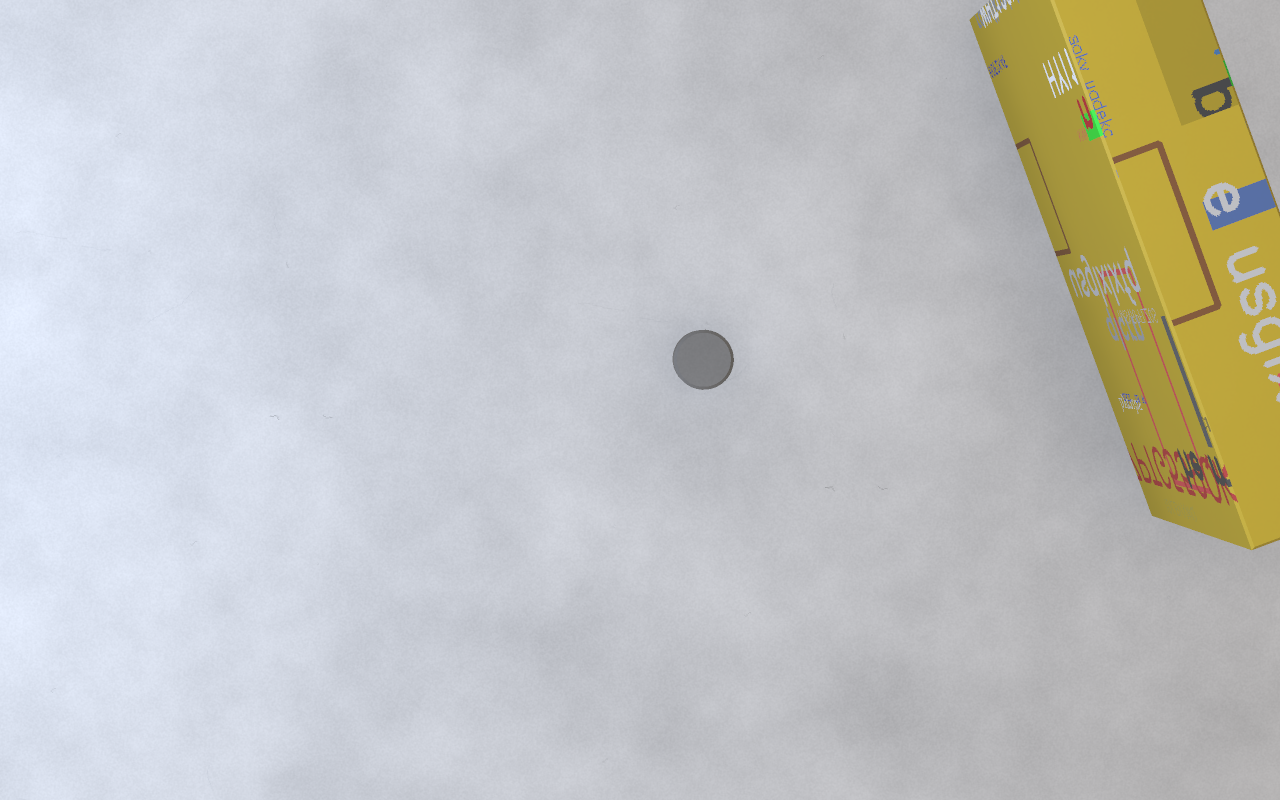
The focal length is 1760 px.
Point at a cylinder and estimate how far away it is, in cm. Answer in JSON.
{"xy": [703, 359], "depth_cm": 56.1}
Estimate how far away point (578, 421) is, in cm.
58.8
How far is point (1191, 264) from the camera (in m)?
0.488
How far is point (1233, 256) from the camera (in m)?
0.487
